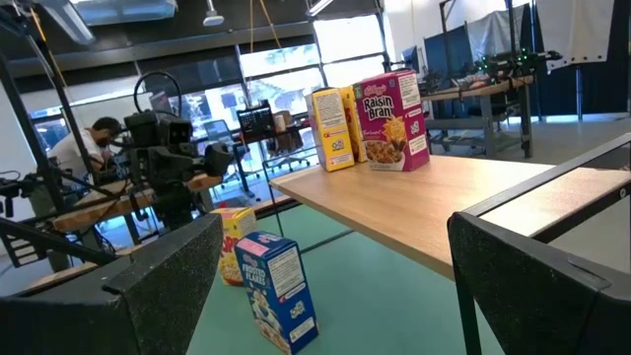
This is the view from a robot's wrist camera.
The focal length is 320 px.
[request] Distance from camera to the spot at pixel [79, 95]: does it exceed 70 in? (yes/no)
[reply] no
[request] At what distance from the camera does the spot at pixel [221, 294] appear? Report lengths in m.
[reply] 0.499
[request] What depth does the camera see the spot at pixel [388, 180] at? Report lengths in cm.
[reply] 40.8
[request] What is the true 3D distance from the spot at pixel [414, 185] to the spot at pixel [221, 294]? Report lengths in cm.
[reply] 33.7
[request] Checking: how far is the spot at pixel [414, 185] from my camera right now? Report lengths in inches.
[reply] 14.5
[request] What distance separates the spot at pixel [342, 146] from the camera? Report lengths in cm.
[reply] 52.3
